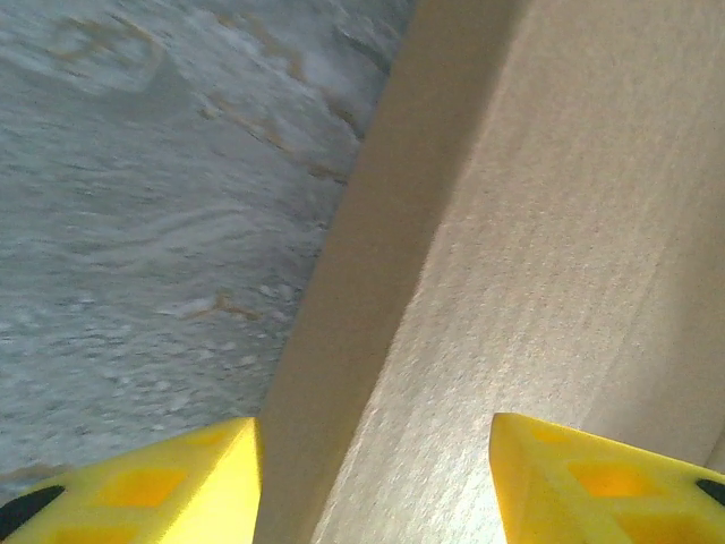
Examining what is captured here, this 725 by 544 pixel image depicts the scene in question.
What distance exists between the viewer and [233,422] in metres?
0.087

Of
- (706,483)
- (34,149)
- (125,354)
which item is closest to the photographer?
(706,483)

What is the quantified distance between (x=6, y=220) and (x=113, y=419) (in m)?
0.059

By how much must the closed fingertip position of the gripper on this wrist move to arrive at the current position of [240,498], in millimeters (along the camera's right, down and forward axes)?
(-24, 6, -13)

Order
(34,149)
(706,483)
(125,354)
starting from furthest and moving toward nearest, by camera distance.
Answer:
(125,354) > (34,149) > (706,483)

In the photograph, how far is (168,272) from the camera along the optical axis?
4.68 inches

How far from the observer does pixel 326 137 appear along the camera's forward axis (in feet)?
0.417

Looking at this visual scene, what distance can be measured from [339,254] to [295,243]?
0.014m

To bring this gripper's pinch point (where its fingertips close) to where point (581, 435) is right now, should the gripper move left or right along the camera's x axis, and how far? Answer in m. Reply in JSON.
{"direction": "right", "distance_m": 0.036}

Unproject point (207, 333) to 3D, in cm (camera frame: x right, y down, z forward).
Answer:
(-4.6, 1.8, 12.8)

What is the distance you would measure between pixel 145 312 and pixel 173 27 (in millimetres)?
72

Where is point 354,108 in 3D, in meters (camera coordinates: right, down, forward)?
(-0.004, -0.047, 0.128)

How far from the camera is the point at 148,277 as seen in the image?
117 mm

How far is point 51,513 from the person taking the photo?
0.191 feet

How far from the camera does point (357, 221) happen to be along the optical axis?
12.6cm

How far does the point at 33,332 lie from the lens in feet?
0.359

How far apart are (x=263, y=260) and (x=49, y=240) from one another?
0.052 m

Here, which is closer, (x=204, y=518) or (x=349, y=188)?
(x=204, y=518)

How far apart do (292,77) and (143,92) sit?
37 millimetres

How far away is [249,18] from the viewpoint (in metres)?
0.111

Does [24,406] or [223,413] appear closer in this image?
[24,406]

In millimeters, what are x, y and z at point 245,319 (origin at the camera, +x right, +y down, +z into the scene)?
(-36, 14, 131)

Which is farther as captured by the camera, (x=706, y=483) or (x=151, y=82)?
(x=151, y=82)

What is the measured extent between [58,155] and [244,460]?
8.2cm

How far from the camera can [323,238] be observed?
135 millimetres

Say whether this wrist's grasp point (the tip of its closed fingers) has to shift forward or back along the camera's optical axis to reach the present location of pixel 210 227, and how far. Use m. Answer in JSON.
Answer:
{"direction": "forward", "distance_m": 0.027}

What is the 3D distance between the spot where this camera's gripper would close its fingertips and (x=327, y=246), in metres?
0.061
